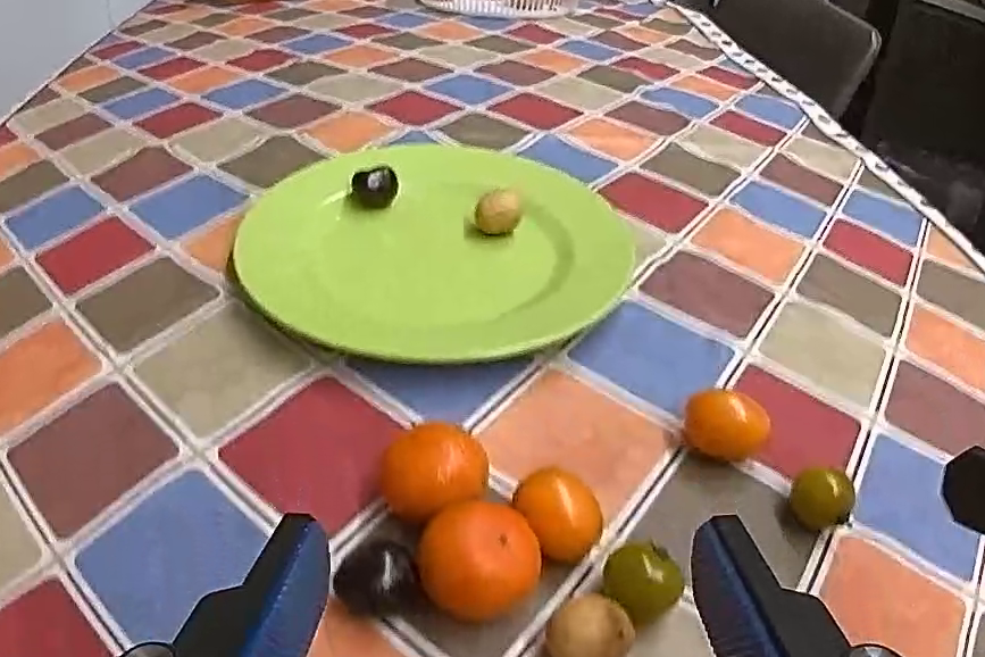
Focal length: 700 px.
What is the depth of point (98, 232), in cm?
39.2
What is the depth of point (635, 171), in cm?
51.1
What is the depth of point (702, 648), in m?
0.223
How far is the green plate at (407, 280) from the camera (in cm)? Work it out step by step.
Real size ≈ 21.6 cm
Opposite edges: (233, 254), (633, 254)
Apparent size = 633 - 233 = 400 px
Depth = focal length * real size / apparent size = 700 * 21.6 / 400 = 37.8 cm
